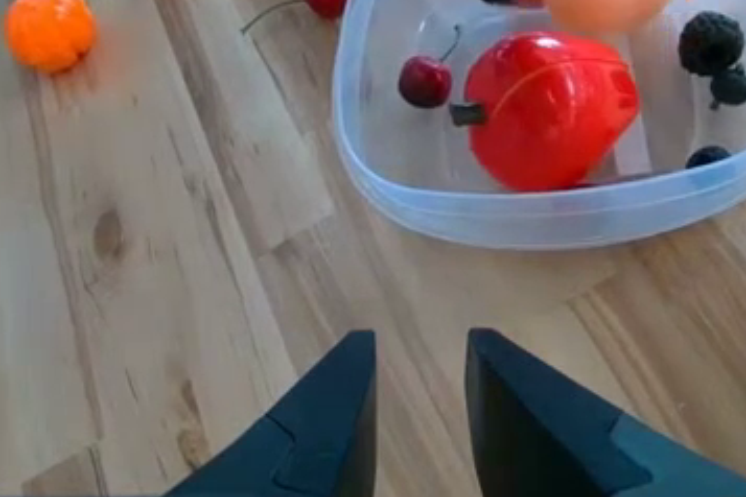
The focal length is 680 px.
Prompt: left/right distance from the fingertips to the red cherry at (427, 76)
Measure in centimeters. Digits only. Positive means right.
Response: 1.9

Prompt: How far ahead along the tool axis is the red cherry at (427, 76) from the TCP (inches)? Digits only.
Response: 8.5

